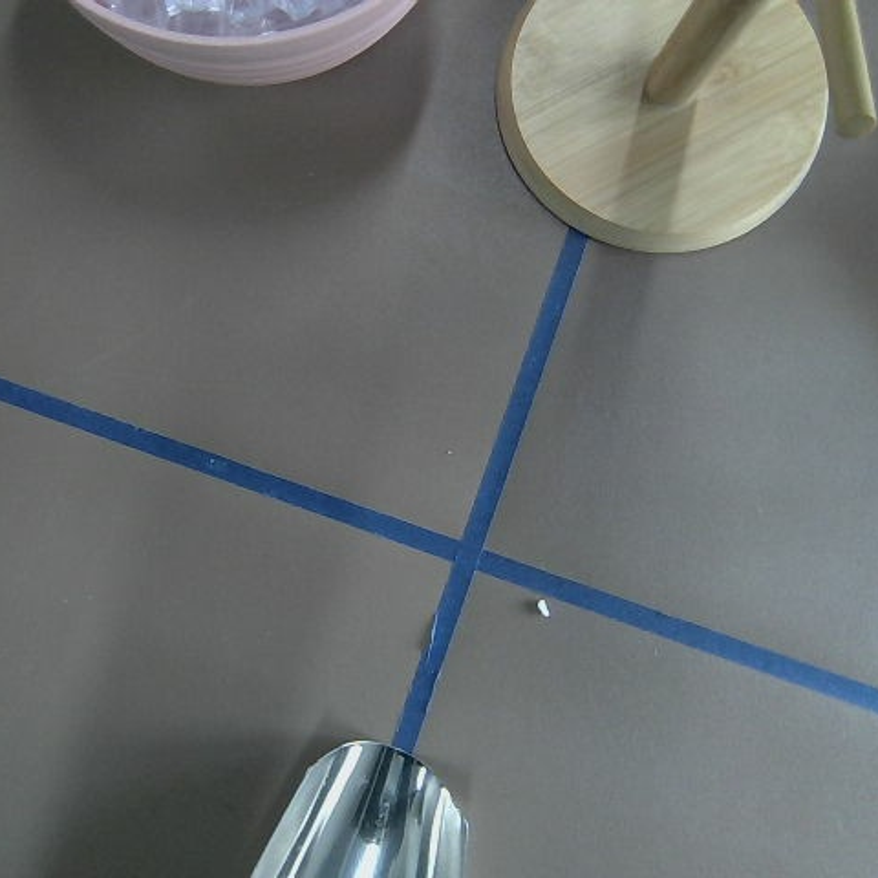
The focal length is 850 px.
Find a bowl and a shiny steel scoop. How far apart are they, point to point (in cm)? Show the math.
Bowl: pixel (304, 50), depth ≈ 32.5 cm
Shiny steel scoop: pixel (370, 813), depth ≈ 35.3 cm
Difference in the image plane ≈ 30.7 cm
Depth difference = 35.3 - 32.5 = 2.8 cm
Distance = √(difference in the image plane² + depth difference²) = √(30.7² + 2.8²) = 30.8 cm
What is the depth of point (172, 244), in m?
0.398
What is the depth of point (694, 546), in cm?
37.6
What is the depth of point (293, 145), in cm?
40.2
